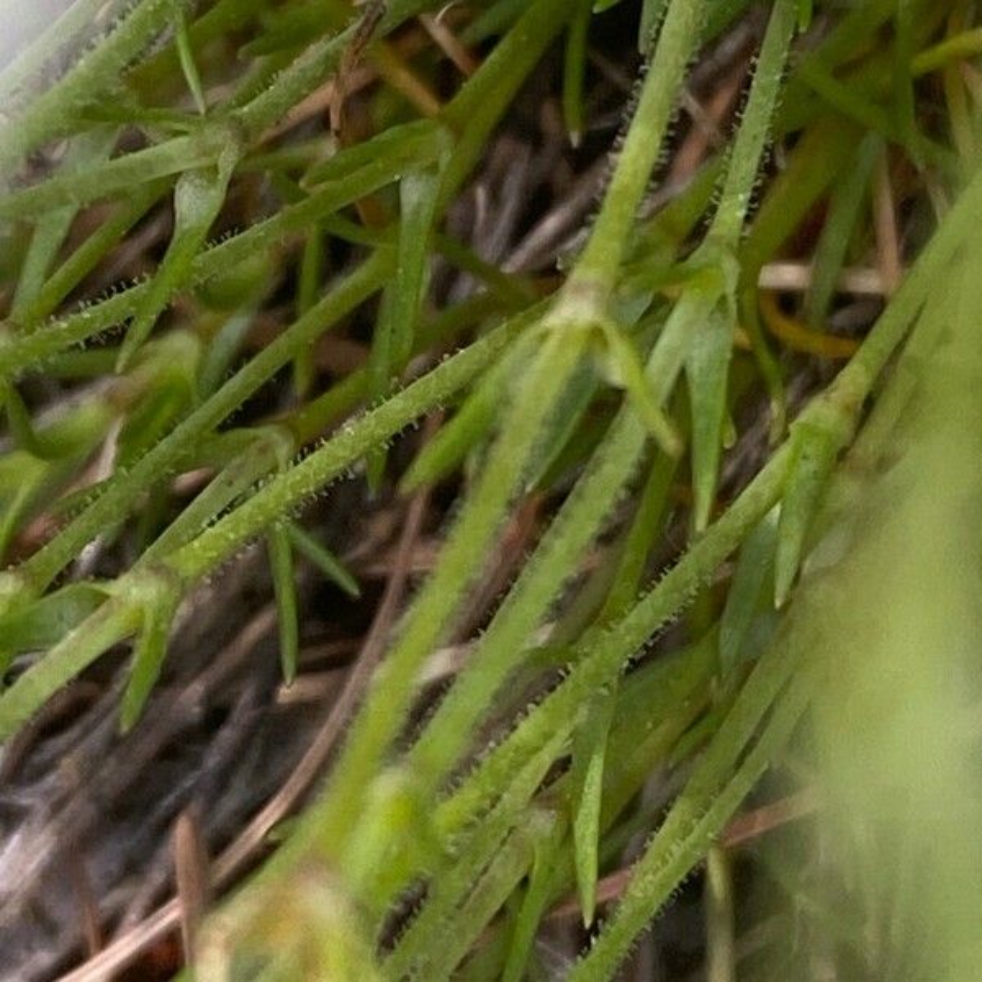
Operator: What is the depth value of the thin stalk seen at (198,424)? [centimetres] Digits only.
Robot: 7.8
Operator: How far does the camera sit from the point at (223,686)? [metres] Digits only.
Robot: 0.101
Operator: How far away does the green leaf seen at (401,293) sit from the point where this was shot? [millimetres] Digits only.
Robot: 81
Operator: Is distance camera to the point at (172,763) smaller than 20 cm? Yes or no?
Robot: yes
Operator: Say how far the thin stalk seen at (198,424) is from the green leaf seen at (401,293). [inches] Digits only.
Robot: 0.3
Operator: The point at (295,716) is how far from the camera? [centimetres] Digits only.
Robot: 10.0
